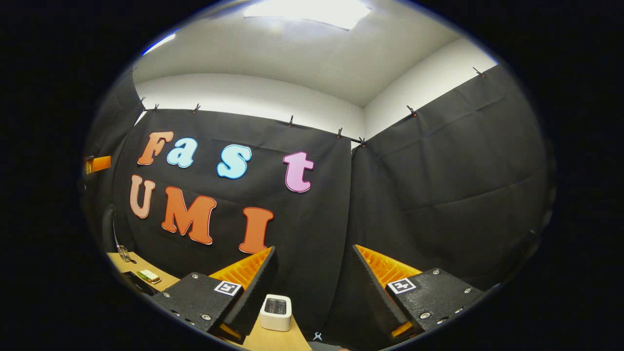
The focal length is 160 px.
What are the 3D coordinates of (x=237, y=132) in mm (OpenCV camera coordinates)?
(-486, -339, 882)

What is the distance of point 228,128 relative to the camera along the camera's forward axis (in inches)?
34.32

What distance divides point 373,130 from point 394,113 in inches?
17.83

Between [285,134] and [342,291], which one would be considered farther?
[285,134]

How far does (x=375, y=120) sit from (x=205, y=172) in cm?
202.9

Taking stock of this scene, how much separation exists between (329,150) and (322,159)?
4.00 inches

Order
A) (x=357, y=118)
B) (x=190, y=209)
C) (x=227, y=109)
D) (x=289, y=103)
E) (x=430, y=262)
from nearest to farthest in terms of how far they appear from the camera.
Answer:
(x=430, y=262) < (x=190, y=209) < (x=227, y=109) < (x=289, y=103) < (x=357, y=118)

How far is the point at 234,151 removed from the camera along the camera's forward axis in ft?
2.71

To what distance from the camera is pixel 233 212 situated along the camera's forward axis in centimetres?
73.2

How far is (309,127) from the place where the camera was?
1087 millimetres

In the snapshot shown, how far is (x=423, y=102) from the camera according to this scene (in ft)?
3.28

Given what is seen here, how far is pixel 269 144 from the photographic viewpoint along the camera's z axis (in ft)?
3.01

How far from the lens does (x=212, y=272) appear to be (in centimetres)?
61.0

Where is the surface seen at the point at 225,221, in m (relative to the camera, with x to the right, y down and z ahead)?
(-0.459, 0.253, 0.708)

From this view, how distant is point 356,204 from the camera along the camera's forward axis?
947 mm

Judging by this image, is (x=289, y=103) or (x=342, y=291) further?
(x=289, y=103)

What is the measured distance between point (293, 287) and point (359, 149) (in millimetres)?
1191

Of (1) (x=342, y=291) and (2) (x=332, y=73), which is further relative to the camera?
(2) (x=332, y=73)

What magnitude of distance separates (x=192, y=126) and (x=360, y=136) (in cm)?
209.8

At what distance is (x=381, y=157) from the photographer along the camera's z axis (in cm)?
90.7

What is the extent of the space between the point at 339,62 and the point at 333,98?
77.4 cm

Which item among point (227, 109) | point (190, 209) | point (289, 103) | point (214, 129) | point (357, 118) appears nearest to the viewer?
point (190, 209)

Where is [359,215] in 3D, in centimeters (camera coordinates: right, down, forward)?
(28.5, 25.5, 89.9)
